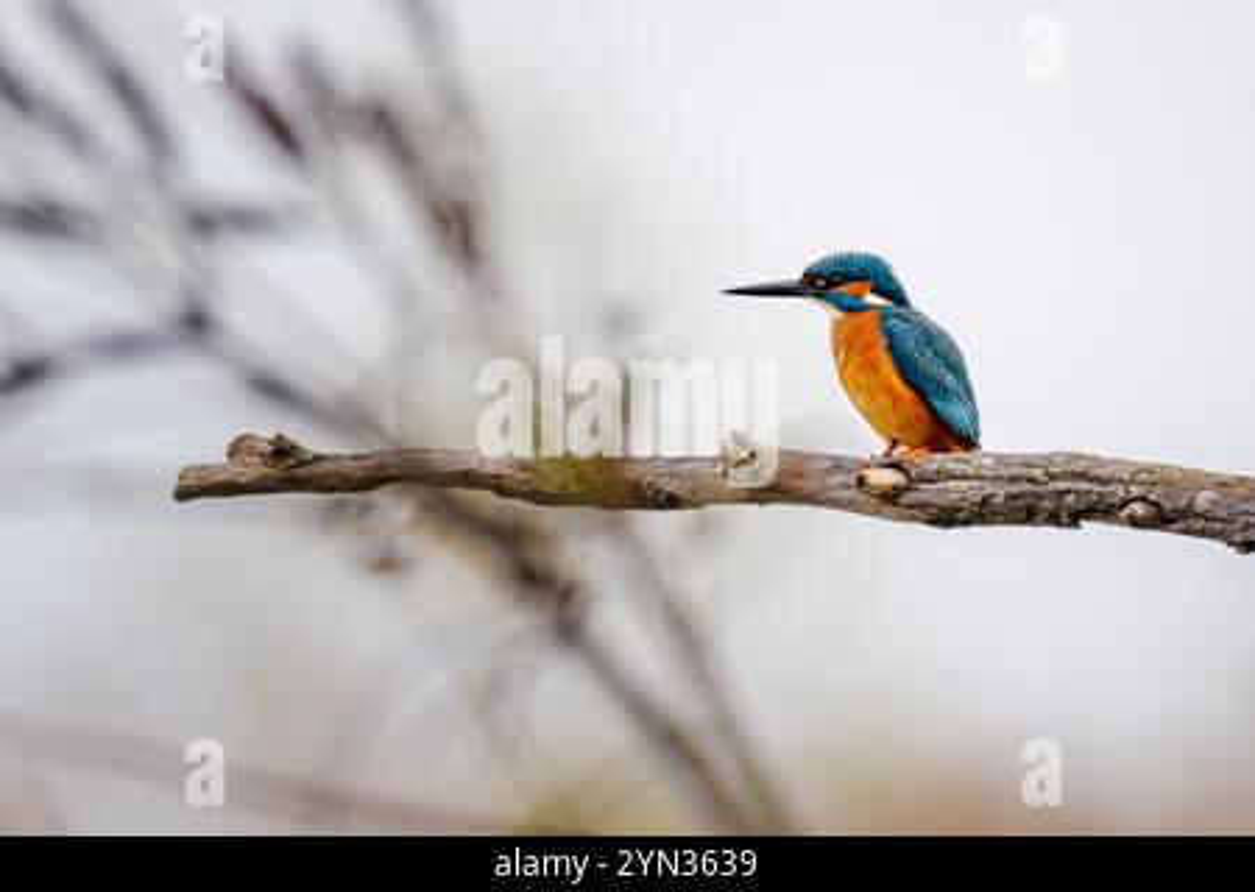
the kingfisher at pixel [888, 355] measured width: 4.9 cm.
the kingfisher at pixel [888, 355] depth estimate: 97.9 cm.
